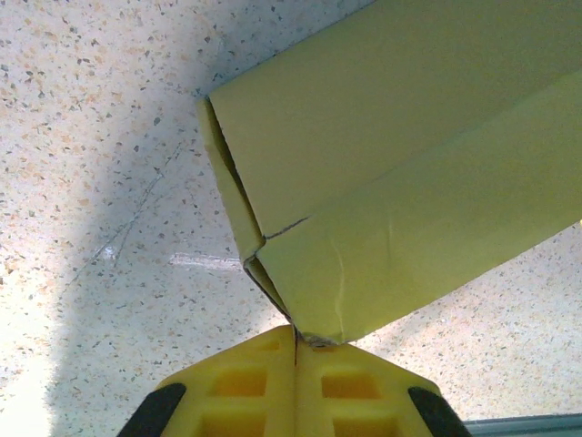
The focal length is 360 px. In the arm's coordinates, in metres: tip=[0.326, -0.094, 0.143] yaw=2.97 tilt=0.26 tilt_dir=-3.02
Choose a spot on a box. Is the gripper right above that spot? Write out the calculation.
Box: at (409, 167)
Going straight down, the gripper lands at: (242, 191)
Offset right in the picture ~ 0.025 m
Offset up in the picture ~ 0.048 m
Picture right, in the arm's axes = (cos(yaw), sin(yaw)) = (cos(2.97), sin(2.97)) = (-0.985, 0.171)
Picture up, in the arm's axes = (-sin(yaw), cos(yaw)) = (-0.171, -0.985)
Move = offset right * picture right + offset up * picture up = 0.025 * (-0.985, 0.171) + 0.048 * (-0.171, -0.985) = (-0.033, -0.043) m
New position = tip + move = (0.326, -0.094) + (-0.033, -0.043) = (0.293, -0.137) m
Length of the move = sqrt((-0.033)**2 + (-0.043)**2) = 0.054 m
Lined up (within 0.02 m)? 0.054 >= 0.02, so no
